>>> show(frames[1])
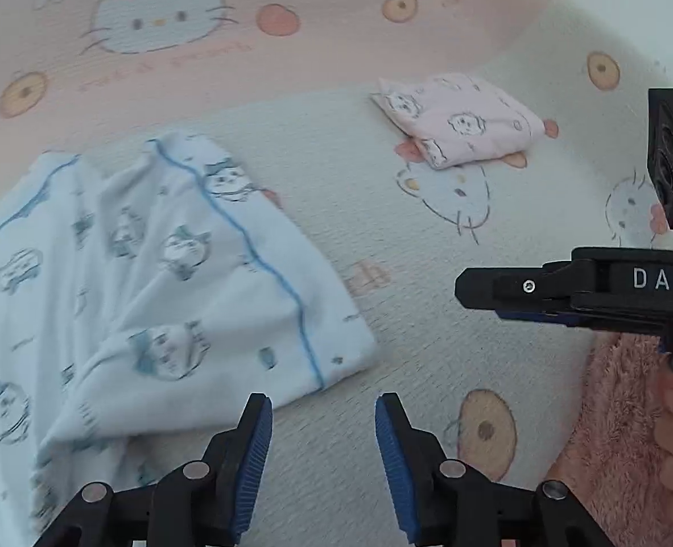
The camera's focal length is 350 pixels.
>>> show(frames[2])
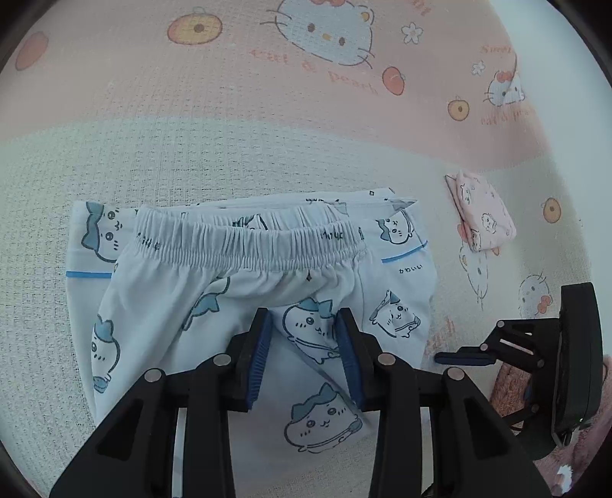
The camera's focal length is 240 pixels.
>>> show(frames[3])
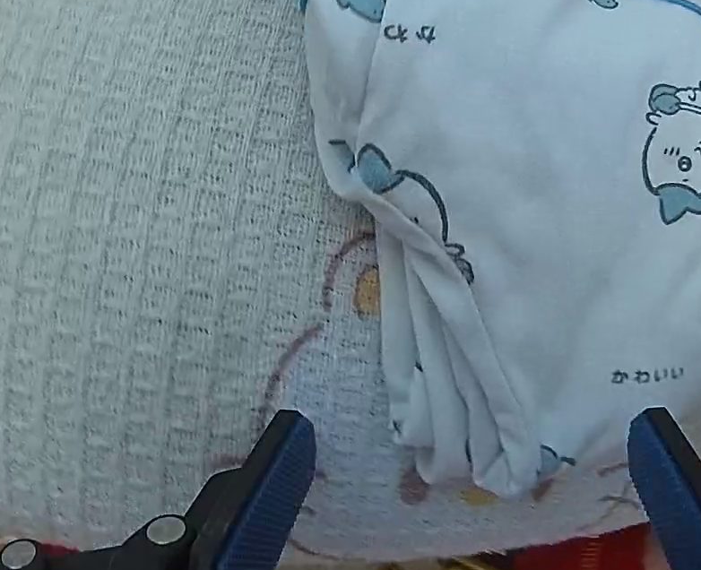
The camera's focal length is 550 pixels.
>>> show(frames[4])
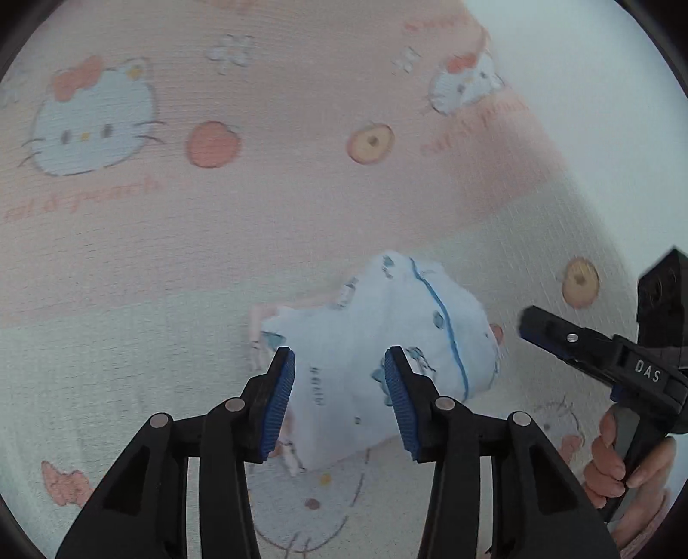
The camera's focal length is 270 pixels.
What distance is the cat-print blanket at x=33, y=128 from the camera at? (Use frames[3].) 12.5 cm
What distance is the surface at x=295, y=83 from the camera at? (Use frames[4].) 29.1 cm
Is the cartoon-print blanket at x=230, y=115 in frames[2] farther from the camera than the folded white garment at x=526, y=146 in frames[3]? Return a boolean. true
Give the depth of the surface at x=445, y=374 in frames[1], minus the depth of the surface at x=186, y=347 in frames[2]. 8.9 cm
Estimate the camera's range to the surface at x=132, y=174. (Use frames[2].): 11.1 cm
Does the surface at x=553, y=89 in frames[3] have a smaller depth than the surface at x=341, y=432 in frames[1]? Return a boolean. true
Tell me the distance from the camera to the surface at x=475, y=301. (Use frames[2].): 23.6 cm
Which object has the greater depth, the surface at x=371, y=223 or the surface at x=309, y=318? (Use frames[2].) the surface at x=371, y=223
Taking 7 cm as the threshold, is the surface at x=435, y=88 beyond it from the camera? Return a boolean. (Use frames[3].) true
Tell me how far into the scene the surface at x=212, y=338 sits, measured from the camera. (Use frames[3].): 13.7 cm
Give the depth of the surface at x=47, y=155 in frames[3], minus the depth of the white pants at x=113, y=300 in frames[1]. -3.1 cm
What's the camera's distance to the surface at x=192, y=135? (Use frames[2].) 13.8 cm
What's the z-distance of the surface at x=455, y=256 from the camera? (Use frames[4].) 38.8 cm
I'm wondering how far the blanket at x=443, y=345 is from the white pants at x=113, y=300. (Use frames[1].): 18.5 cm
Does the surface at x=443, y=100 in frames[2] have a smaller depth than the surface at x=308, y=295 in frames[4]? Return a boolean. false
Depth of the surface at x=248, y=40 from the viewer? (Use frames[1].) 35.3 cm
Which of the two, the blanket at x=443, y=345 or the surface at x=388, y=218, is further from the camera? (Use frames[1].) the surface at x=388, y=218
